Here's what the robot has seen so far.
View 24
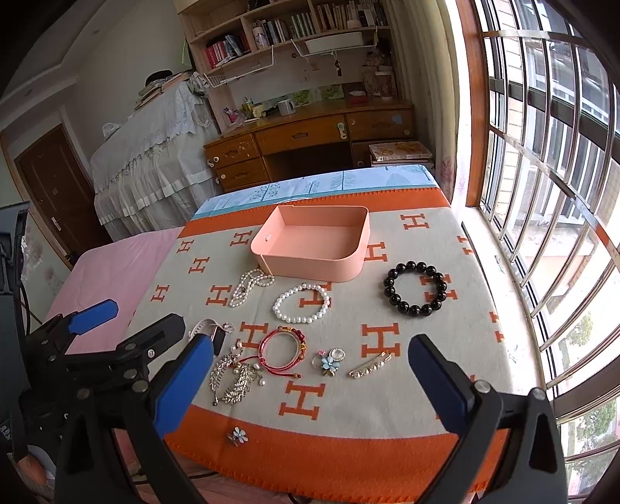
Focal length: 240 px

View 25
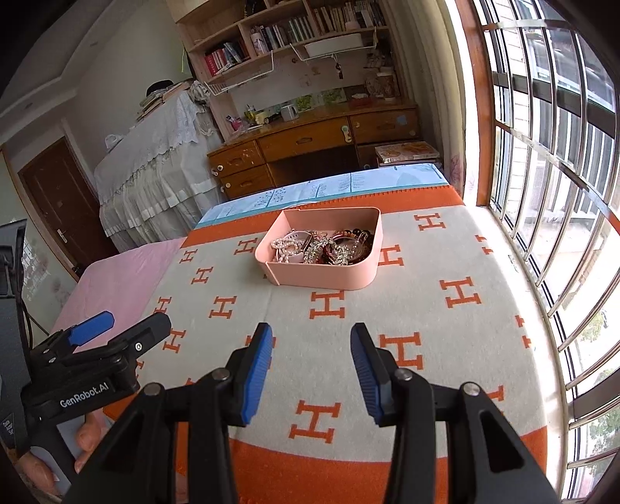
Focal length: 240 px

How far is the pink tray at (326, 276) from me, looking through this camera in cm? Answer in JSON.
{"estimate_cm": 30.5}

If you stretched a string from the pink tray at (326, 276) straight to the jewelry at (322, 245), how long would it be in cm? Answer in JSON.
{"estimate_cm": 6.1}

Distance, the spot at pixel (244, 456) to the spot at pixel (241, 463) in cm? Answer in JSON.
{"estimate_cm": 1.0}

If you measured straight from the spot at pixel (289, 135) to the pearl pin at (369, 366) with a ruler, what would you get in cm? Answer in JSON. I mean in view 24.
{"estimate_cm": 118.2}

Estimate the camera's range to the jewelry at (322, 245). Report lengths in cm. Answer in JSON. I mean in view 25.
{"estimate_cm": 34.8}

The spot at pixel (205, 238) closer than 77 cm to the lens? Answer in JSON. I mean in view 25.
{"estimate": true}

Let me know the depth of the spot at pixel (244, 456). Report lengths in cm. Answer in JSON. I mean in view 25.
{"estimate_cm": 18.8}

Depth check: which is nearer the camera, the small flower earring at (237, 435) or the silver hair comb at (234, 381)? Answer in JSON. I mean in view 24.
{"estimate": "small flower earring"}

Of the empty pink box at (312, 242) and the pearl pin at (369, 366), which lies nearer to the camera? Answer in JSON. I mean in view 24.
{"estimate": "pearl pin"}

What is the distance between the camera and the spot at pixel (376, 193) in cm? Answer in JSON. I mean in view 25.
{"estimate_cm": 45.9}

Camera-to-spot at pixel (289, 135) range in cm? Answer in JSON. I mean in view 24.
{"estimate_cm": 110.0}

